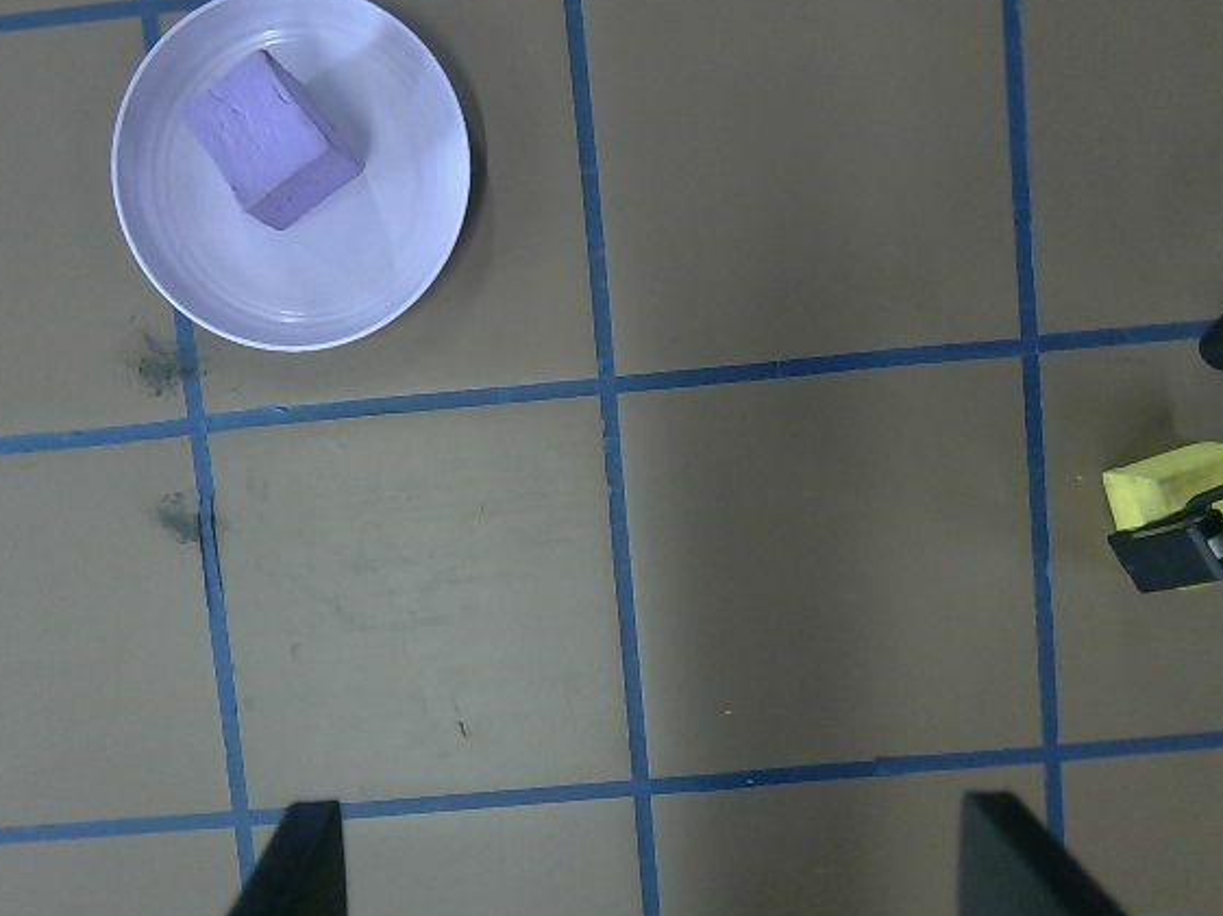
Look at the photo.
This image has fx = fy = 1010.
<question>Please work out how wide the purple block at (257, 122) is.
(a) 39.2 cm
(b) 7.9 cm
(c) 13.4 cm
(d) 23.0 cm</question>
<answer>b</answer>
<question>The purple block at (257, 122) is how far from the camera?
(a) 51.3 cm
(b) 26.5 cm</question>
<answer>a</answer>
